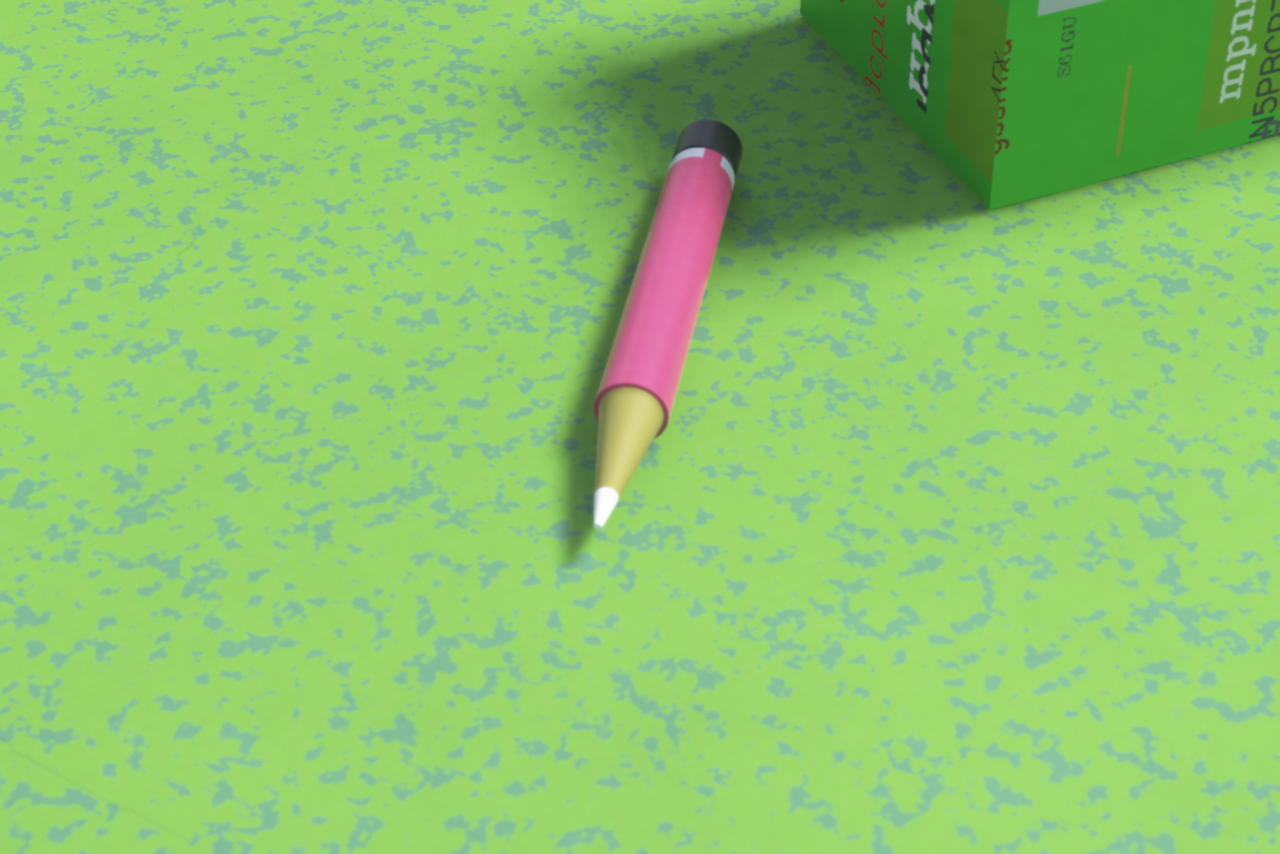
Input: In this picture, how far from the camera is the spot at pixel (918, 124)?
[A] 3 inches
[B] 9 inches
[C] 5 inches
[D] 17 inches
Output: D
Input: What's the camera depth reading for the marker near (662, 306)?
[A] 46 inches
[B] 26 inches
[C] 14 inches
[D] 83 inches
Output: C
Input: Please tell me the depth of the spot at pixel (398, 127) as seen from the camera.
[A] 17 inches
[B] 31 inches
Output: A
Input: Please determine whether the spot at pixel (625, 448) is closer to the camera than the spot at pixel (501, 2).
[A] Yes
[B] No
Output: A
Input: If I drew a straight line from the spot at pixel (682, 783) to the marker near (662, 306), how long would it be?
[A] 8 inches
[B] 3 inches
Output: B
